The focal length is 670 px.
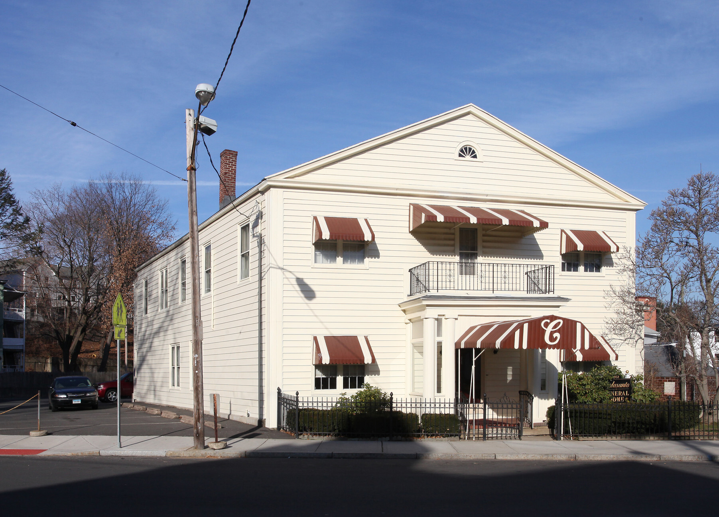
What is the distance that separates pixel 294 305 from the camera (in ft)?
62.3

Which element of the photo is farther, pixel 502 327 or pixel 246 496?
pixel 502 327

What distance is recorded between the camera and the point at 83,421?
2250 cm

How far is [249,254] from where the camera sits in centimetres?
2062

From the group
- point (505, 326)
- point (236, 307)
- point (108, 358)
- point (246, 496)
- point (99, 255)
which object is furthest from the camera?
point (108, 358)

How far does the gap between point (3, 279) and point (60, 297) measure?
1529 cm

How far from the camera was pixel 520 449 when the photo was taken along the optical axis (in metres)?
15.5

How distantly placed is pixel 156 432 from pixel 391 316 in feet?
24.0

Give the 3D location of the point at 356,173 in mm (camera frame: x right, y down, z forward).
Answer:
(-92, -2561, 20195)

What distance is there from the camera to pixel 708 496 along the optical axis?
34.0ft

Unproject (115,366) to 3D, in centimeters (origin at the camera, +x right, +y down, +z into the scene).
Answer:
(-1978, 878, 5479)

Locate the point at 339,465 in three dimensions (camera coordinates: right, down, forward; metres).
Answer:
(-0.39, 4.18, 13.55)

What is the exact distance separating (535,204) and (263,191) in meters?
8.78

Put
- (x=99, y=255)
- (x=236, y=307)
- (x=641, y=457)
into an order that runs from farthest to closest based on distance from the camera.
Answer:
(x=99, y=255) → (x=236, y=307) → (x=641, y=457)

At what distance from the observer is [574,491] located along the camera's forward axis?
35.4ft

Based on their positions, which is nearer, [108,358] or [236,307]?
[236,307]

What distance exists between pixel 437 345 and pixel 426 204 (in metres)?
4.33

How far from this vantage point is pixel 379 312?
19.8 meters

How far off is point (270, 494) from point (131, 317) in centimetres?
4397

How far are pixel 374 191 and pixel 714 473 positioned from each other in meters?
11.4

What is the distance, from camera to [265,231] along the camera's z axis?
19.3 m

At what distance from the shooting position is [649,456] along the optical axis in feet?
48.9

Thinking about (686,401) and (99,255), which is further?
(99,255)
